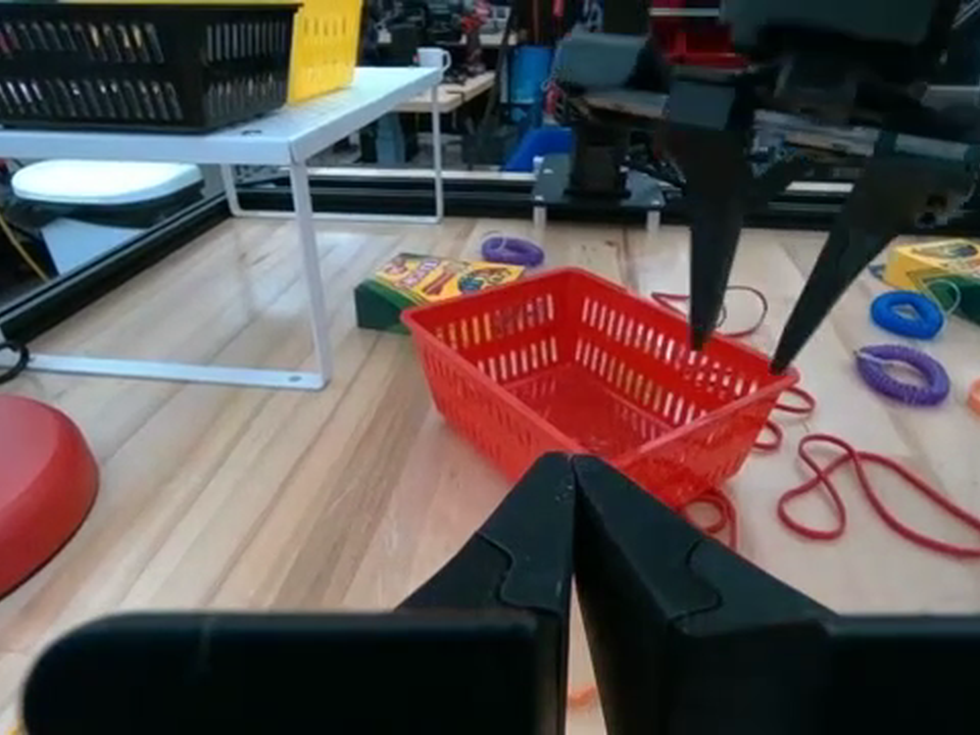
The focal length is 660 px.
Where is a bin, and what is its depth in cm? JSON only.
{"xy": [568, 356], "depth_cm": 39.2}
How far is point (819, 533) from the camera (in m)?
0.274
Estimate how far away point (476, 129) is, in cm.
212.2
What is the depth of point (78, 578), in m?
0.255
